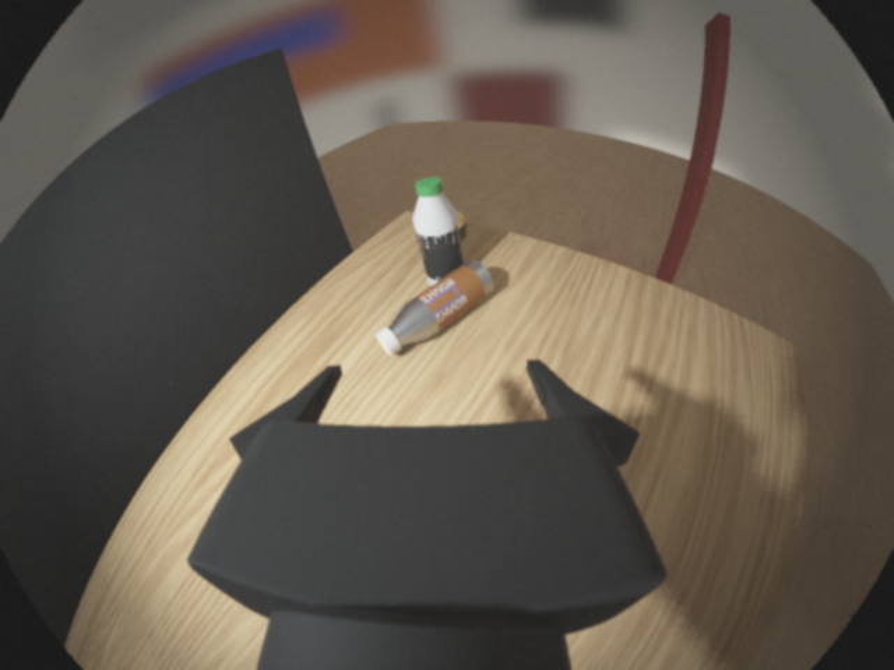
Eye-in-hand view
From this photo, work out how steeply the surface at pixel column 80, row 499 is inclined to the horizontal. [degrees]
90
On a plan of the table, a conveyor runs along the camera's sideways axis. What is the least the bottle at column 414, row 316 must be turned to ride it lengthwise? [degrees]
40
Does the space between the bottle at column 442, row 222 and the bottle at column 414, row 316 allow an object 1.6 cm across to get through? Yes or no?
No
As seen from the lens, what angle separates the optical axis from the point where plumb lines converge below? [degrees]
40
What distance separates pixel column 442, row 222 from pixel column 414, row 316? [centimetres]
11.4
